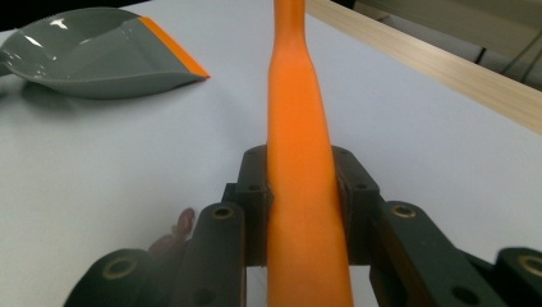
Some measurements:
Point [87, 95] lies at roughly 24.5 centimetres from the camera.
Of point [500, 195] and point [178, 131], the one nearer the lens is point [500, 195].
The photo places point [306, 174] at a depth of 8.3 centimetres.
From the viewpoint of this photo, point [143, 114] is 23.8 centimetres away.
